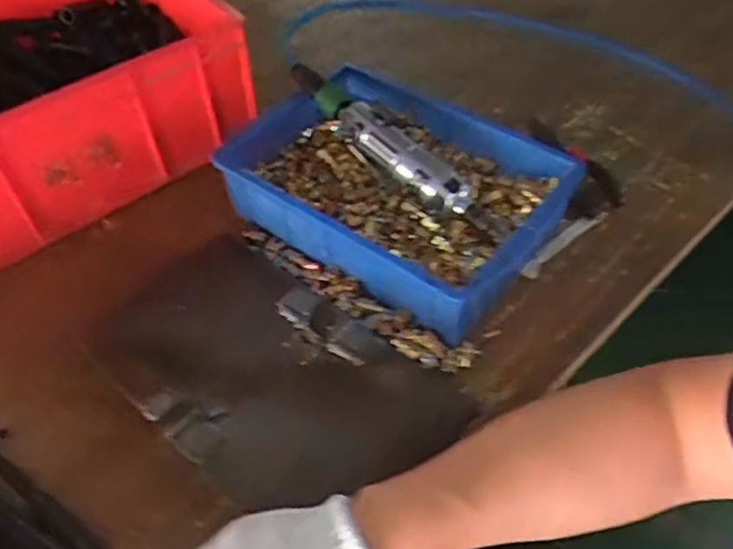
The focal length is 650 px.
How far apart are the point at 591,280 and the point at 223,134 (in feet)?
1.391

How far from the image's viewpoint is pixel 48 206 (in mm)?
634

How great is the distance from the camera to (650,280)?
61.5cm

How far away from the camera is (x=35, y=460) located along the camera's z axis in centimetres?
50.6

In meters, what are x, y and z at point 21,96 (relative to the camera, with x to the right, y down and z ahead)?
(-0.400, -0.206, 0.750)

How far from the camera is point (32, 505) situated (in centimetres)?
46.3

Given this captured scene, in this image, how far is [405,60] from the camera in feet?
3.316

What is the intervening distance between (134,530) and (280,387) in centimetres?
14.8

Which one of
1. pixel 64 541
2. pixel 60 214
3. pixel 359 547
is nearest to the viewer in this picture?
pixel 359 547

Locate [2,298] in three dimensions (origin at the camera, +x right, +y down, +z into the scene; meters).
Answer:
(-0.358, 0.023, 0.637)

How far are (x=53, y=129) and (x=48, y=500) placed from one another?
330 mm

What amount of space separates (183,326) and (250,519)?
201 millimetres

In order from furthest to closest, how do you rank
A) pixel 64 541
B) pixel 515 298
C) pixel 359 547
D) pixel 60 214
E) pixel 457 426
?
1. pixel 60 214
2. pixel 515 298
3. pixel 457 426
4. pixel 64 541
5. pixel 359 547

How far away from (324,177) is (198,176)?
0.134m

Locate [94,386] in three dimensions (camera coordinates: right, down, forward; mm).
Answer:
(-224, 92, 533)

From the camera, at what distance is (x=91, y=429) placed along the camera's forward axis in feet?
1.687

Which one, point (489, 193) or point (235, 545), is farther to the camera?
point (489, 193)

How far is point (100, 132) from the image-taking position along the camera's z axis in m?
0.633

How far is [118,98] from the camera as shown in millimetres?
623

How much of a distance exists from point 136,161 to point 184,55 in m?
0.125

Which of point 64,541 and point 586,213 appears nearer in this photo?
point 64,541

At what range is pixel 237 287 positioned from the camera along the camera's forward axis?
0.593 meters

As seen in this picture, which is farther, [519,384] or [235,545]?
[519,384]
